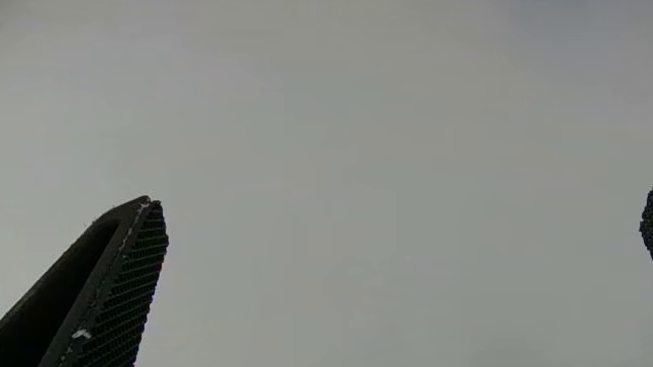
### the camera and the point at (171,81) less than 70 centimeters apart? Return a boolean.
true

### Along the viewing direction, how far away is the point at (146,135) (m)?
about 0.364 meters

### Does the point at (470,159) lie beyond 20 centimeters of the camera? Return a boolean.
true

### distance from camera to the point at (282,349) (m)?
about 0.251 meters

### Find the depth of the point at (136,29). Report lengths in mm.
about 459 millimeters

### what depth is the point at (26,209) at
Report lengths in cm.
about 32.1 centimeters

